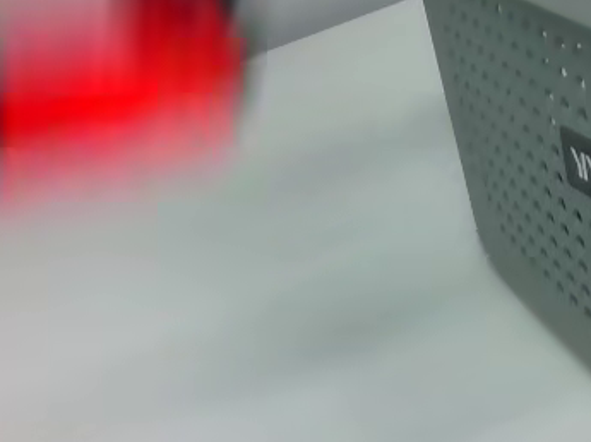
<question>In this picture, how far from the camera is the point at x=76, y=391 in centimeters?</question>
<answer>about 47.9 centimeters</answer>
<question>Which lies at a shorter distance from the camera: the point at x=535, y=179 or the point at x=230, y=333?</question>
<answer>the point at x=535, y=179</answer>
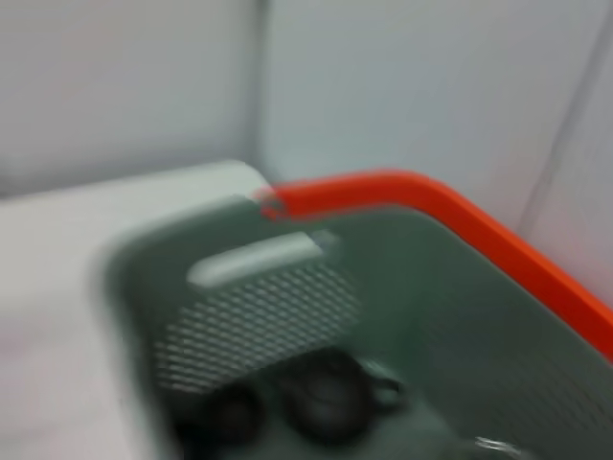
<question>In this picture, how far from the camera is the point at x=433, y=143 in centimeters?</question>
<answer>about 46.3 centimeters</answer>
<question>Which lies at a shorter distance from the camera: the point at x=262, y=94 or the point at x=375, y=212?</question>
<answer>the point at x=375, y=212</answer>
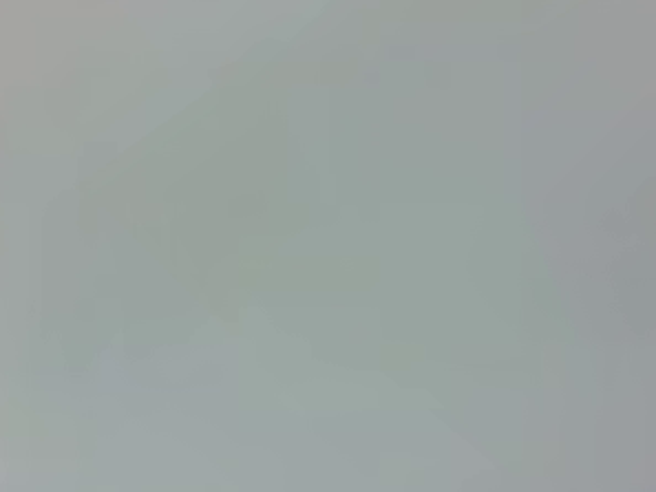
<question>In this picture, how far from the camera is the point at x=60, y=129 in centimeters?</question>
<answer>about 21.2 centimeters</answer>
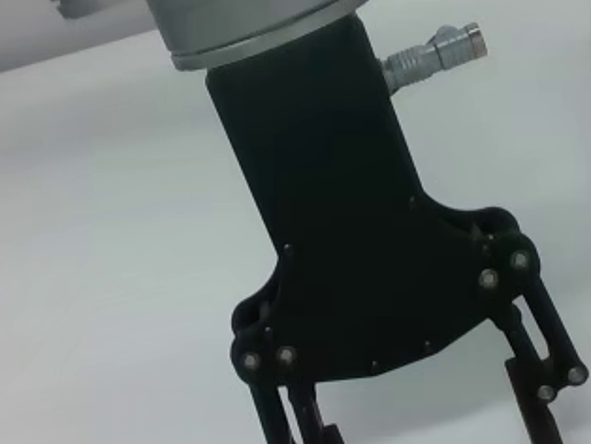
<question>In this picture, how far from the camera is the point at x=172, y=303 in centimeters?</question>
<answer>about 48.9 centimeters</answer>
